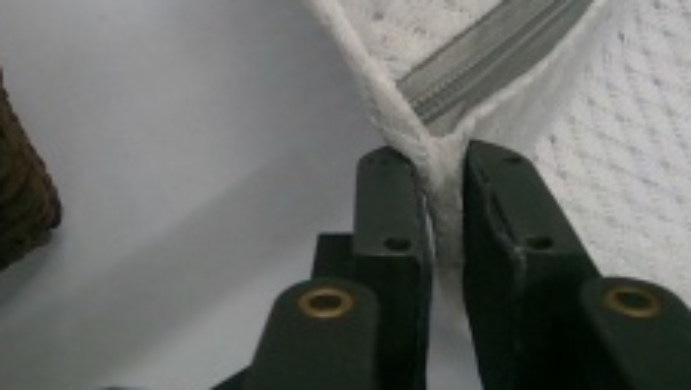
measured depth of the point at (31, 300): 12.0 cm.
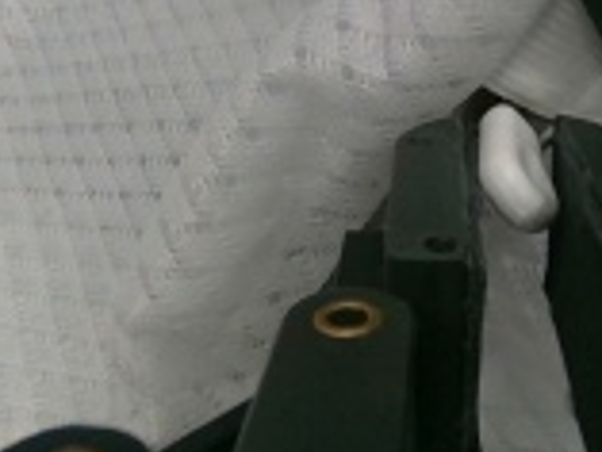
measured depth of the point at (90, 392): 13.8 cm.
